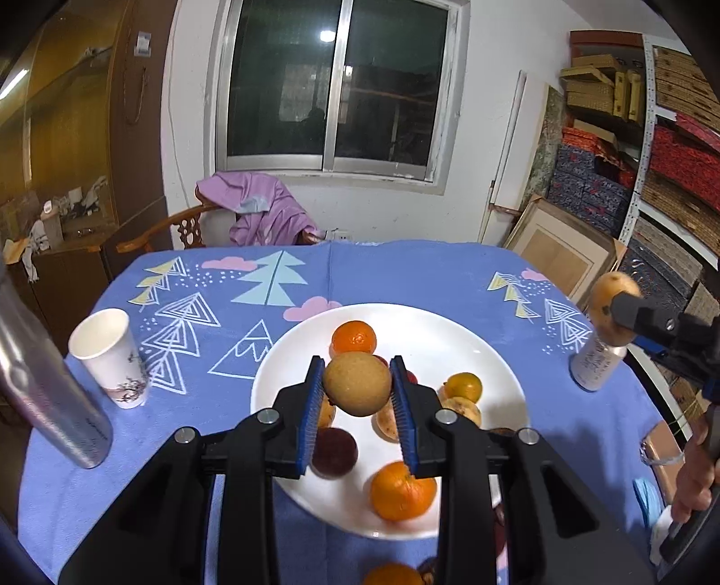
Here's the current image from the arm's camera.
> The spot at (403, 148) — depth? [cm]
126.3 centimetres.
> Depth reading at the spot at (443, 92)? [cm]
107.2 centimetres.
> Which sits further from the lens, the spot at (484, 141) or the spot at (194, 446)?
The spot at (484, 141).
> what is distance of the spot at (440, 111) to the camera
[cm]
113.6 centimetres.
